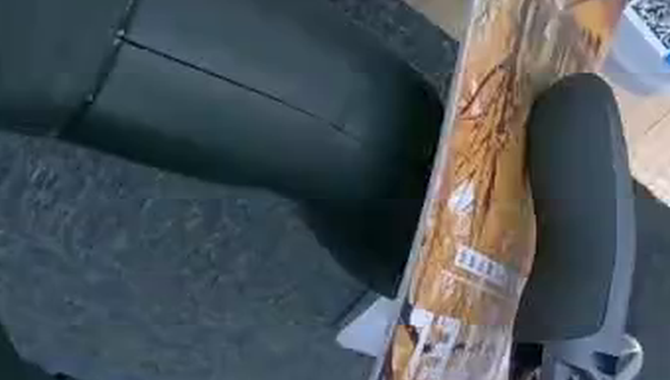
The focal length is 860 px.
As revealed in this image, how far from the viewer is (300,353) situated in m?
1.465

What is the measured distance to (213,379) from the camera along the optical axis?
57.91 inches

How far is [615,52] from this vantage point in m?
0.156

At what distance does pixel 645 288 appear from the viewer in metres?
1.476

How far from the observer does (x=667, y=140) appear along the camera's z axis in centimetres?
21.3

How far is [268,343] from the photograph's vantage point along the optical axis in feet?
4.705

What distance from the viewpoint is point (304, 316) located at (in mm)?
1396
